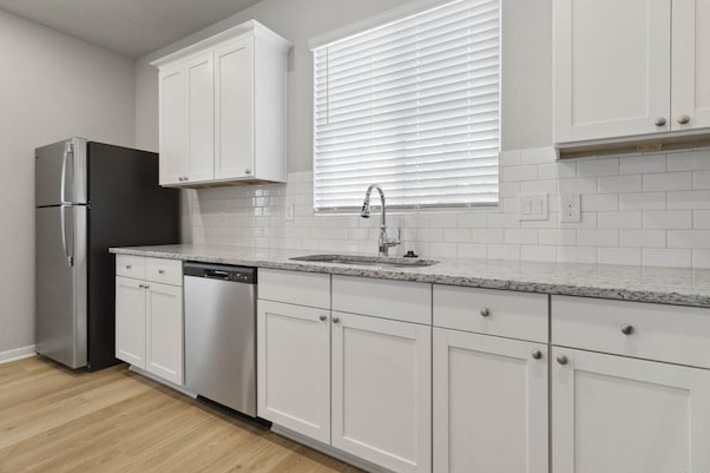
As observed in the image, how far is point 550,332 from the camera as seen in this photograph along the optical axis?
1.20 metres

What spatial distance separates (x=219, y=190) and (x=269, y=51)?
116cm

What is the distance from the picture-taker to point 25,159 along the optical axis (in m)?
3.09

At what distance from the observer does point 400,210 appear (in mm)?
2228

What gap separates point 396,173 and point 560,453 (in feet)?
5.05

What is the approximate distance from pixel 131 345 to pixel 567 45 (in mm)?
3051

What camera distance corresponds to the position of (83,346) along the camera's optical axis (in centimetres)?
276

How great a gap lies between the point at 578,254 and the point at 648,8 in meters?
0.95

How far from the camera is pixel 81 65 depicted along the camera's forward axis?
3.42 m

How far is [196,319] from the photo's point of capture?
2.21 m

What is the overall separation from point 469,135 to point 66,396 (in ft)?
9.53

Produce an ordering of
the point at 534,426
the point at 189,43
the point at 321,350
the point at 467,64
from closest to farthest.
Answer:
the point at 534,426 → the point at 321,350 → the point at 467,64 → the point at 189,43

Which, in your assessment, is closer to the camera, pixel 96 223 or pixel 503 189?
pixel 503 189

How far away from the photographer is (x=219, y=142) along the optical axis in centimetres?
263

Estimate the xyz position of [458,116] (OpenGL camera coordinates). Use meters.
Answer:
(0.55, 0.64, -2.05)

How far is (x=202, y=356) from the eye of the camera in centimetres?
219

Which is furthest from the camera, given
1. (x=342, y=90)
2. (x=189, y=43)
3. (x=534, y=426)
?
(x=189, y=43)

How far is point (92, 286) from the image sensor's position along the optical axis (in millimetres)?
2780

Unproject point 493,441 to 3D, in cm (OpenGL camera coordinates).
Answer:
(47, -69, -131)

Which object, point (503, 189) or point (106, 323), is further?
point (106, 323)

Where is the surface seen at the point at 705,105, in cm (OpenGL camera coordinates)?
(114, 43, -126)

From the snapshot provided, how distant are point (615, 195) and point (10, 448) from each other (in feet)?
10.0

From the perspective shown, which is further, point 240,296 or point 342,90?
point 342,90
